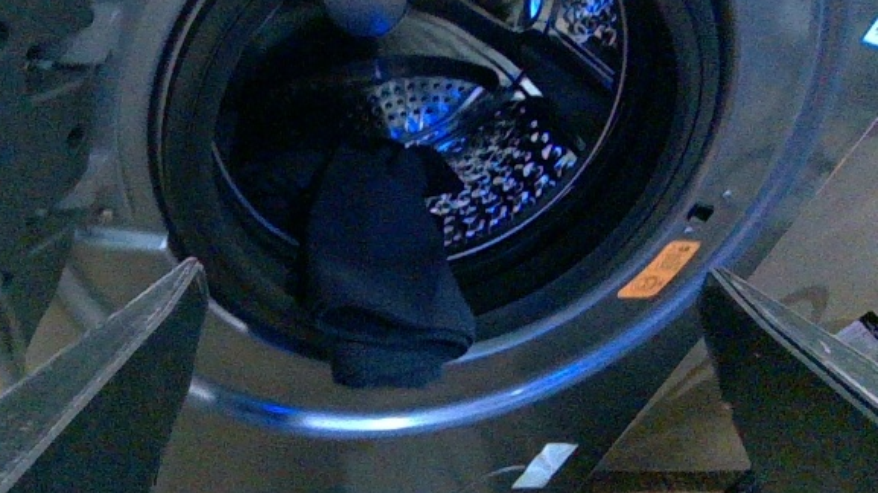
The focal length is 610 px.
<question>How far from the tips of my gripper is the washing machine at <629, 54>, in millimetres? Just the number.</question>
<answer>384</answer>
